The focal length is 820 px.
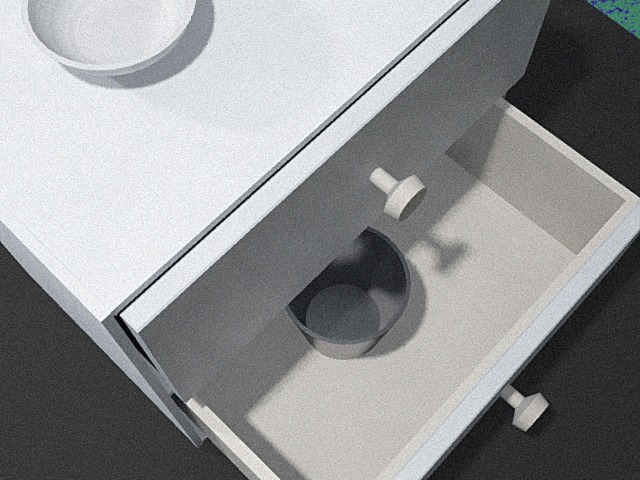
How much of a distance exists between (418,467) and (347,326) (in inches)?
7.13

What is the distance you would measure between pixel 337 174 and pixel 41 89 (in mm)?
150

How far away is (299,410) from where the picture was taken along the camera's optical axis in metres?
0.608

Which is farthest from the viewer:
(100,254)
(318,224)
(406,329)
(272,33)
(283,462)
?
(406,329)

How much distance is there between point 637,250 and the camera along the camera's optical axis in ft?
2.194

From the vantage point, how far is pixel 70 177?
377 mm

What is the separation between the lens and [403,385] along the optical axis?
61.5cm

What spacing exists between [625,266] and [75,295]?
0.469m

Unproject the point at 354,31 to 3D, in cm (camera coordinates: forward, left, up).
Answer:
(41.0, -1.7, 10.4)

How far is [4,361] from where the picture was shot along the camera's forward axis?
0.635m

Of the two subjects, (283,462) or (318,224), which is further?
(283,462)

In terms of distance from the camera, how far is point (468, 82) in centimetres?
47.9

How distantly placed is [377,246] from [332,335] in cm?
8.5

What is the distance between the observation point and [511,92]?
73.4 cm

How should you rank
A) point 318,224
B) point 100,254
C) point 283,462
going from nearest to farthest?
point 100,254
point 318,224
point 283,462

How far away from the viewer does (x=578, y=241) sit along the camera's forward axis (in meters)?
0.642

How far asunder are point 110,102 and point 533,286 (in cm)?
38.3

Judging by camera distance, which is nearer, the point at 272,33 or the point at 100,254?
the point at 100,254

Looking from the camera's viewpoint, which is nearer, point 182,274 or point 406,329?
point 182,274

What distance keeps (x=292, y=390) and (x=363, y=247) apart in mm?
120

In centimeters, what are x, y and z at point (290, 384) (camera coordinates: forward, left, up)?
(61.7, 2.2, -10.8)

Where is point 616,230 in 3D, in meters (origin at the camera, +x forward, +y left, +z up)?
(0.525, -0.189, 0.006)

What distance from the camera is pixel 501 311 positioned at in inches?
25.16
